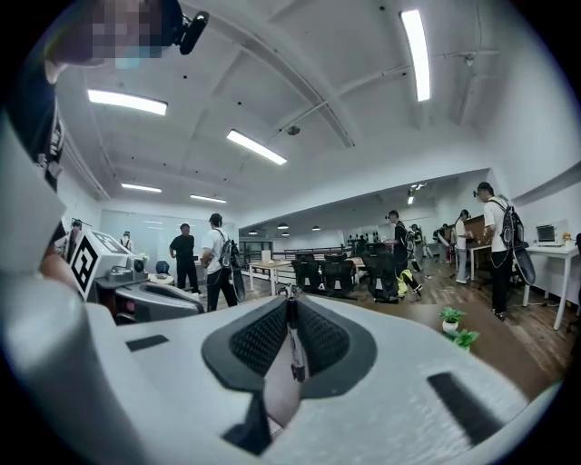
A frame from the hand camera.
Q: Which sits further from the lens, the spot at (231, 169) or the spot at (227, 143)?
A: The spot at (231, 169).
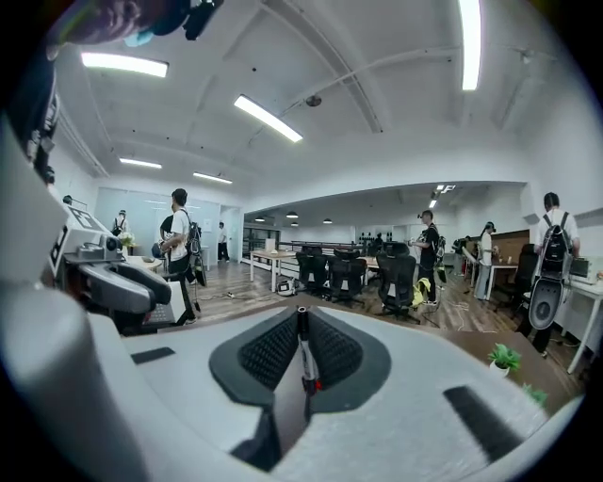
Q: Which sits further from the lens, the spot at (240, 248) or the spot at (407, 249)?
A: The spot at (240, 248).
